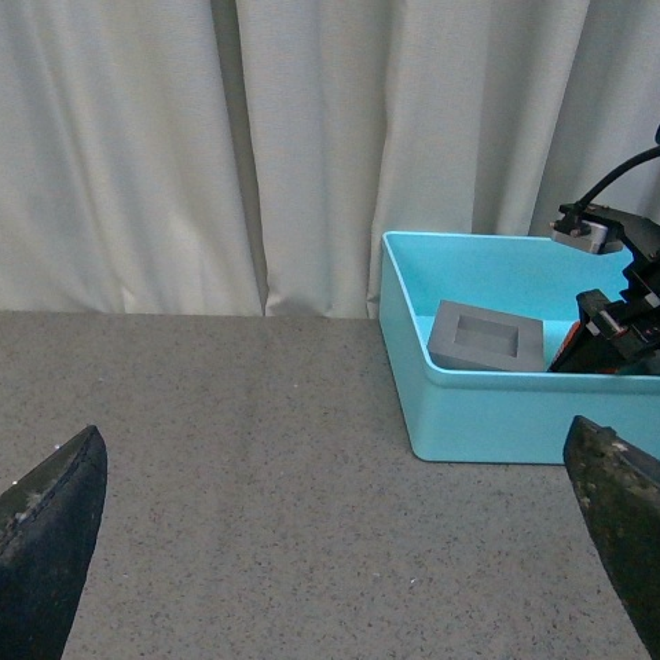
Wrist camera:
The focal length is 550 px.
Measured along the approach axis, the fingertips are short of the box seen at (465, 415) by 9.9 in.
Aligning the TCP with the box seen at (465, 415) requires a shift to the right.
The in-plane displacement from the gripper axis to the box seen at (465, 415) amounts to 5.2 in right and 7.6 in down.
